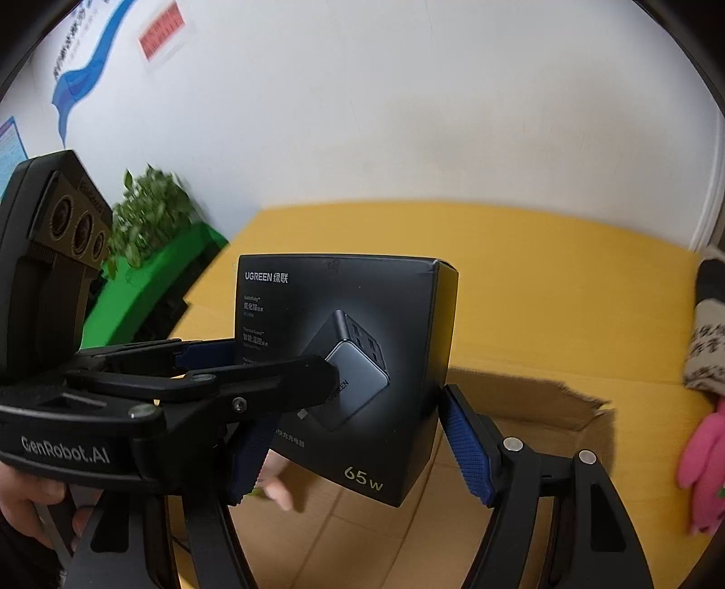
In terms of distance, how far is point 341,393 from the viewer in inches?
4.12

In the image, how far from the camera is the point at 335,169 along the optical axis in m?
0.629

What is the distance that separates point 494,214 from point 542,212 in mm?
118

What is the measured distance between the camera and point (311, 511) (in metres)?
0.257

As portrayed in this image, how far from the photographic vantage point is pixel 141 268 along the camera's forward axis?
35.13 inches

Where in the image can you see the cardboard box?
(521,408)

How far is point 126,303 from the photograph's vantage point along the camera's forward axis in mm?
754

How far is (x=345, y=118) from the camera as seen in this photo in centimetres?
50.7

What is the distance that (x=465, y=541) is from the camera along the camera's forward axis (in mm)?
197

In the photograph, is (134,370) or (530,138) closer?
(134,370)

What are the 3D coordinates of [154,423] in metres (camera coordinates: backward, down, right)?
(-0.048, 0.026, -0.047)

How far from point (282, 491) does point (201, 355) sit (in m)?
0.203

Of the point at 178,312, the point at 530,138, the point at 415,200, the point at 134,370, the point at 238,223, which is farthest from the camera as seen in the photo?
the point at 178,312

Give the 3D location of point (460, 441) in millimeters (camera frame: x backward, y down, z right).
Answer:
(-89, 47, 37)

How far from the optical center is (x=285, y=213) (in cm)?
75.1

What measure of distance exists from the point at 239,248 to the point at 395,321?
70.7 centimetres

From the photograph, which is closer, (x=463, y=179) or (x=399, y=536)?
(x=399, y=536)

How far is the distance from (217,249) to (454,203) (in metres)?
0.956
